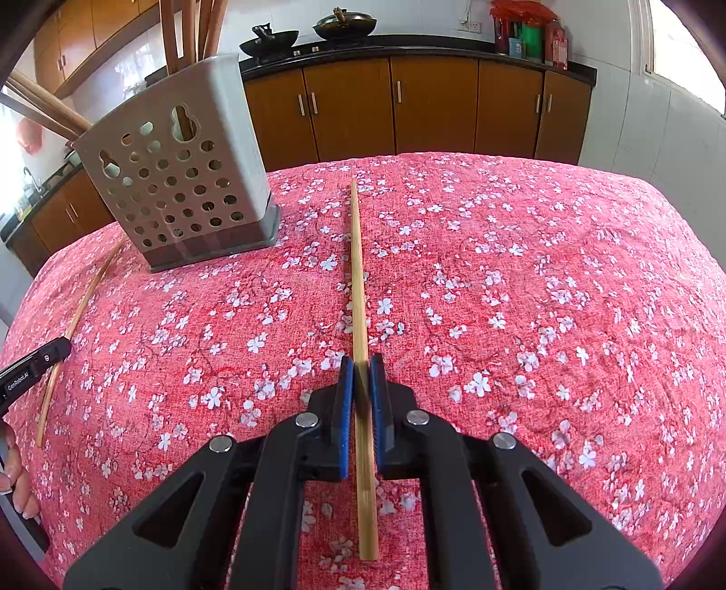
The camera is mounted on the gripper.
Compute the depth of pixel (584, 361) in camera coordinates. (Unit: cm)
I'd estimate 11.4 centimeters.

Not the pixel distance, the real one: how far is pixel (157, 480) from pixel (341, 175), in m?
Best guess: 0.291 meters.

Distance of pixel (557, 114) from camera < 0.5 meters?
No.

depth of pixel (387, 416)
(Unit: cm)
Around 8.0 centimeters.

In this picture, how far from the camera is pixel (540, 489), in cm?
Its depth is about 4.6 centimeters.

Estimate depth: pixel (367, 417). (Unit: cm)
Close to 11.3 centimeters.

